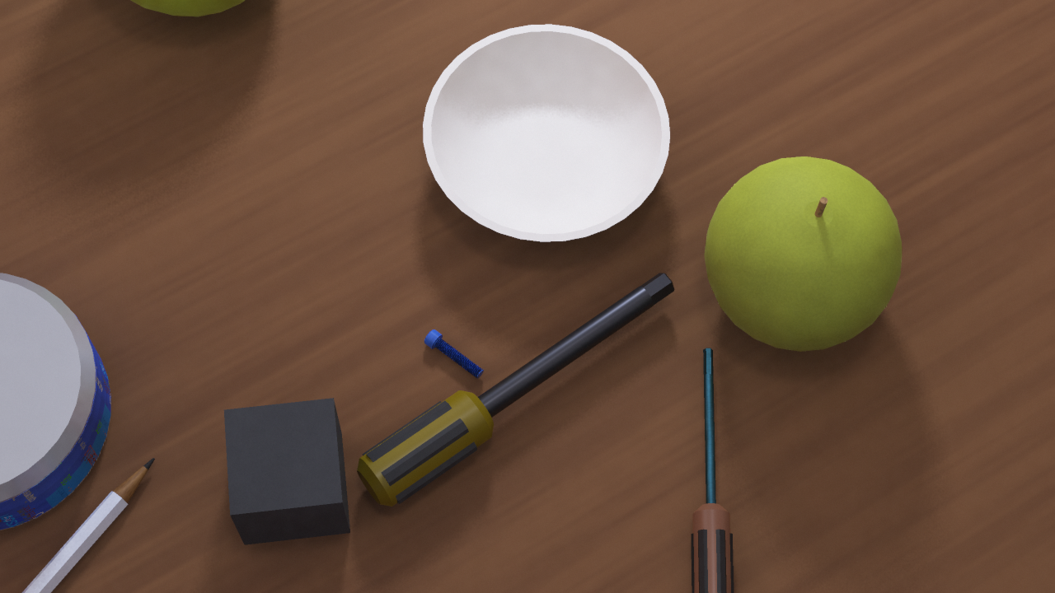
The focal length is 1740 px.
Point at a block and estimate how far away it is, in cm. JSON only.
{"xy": [286, 471], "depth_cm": 56.3}
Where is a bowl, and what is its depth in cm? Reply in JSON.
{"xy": [546, 133], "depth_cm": 65.1}
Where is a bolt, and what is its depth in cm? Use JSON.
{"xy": [452, 352], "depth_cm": 61.5}
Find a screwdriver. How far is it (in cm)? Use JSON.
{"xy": [474, 414], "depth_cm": 58.9}
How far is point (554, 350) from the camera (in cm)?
60.5
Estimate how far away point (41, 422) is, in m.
0.57
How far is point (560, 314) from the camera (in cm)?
62.7
